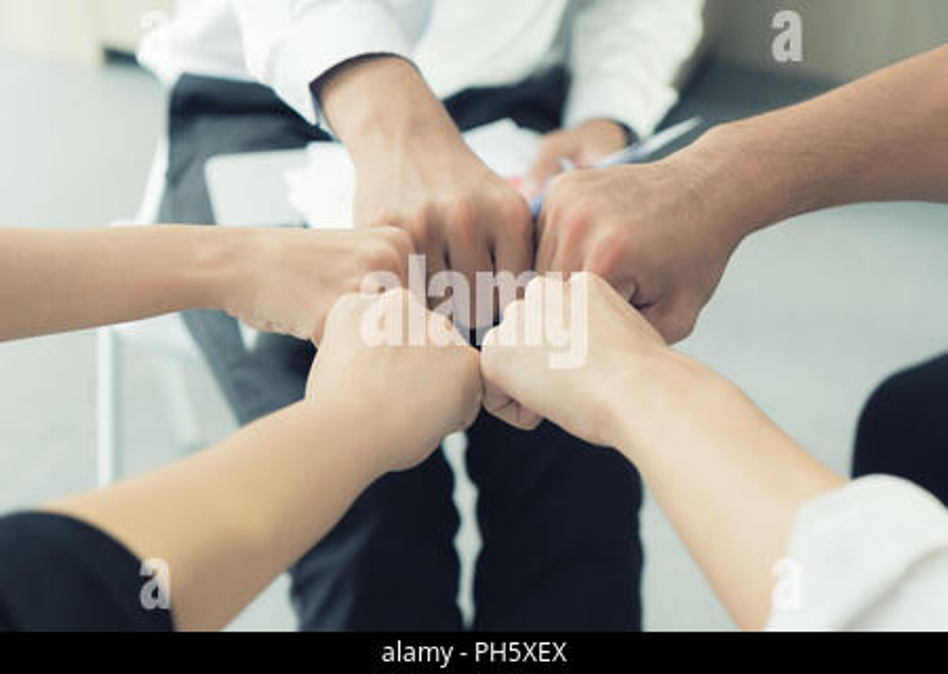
**Question:** The chair leg at (108, 405) closer than 13 ft to the lens?
**Answer:** Yes

**Question:** Quick one: depth of the surface at (451, 7)? Use feet. A rough figure will do. Reply in plain English.
**Answer:** The surface at (451, 7) lies at roughly 6 ft from the camera.

**Question:** Guess how far the surface at (49, 550) is from the lens. Use feet. A rough figure will do. Reply in plain English.
**Answer:** Looking through the camera, the surface at (49, 550) is about 3 ft away.

